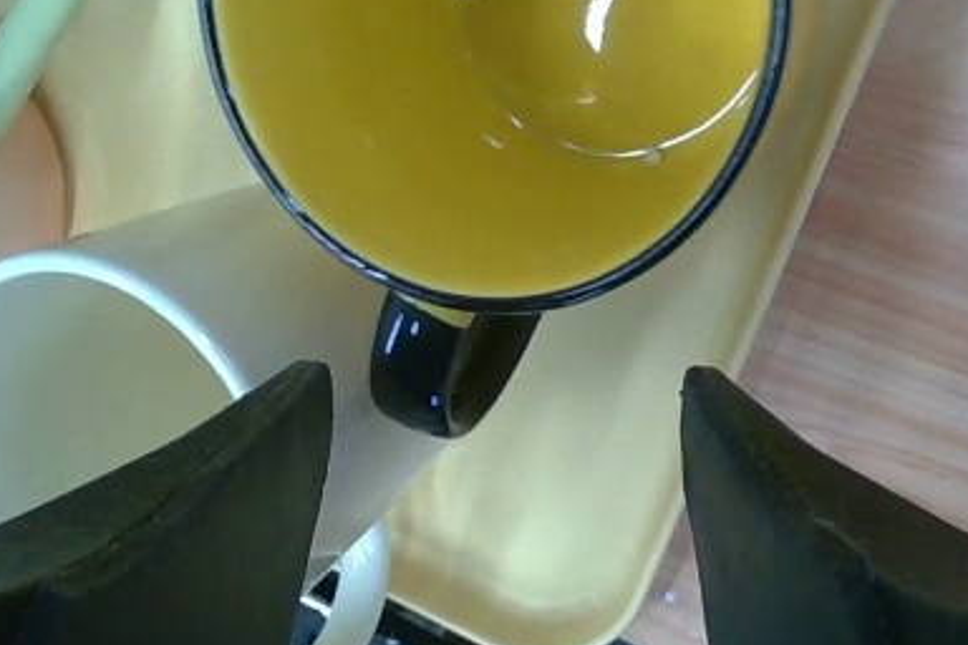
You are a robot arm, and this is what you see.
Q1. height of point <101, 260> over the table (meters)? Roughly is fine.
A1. 0.09 meters

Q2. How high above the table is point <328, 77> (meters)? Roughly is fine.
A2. 0.07 meters

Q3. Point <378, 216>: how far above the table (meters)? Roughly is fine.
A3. 0.08 meters

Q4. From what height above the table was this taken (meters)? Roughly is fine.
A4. 0.22 meters

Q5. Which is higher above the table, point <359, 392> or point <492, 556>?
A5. point <359, 392>

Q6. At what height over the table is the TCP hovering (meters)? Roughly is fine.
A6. 0.09 meters

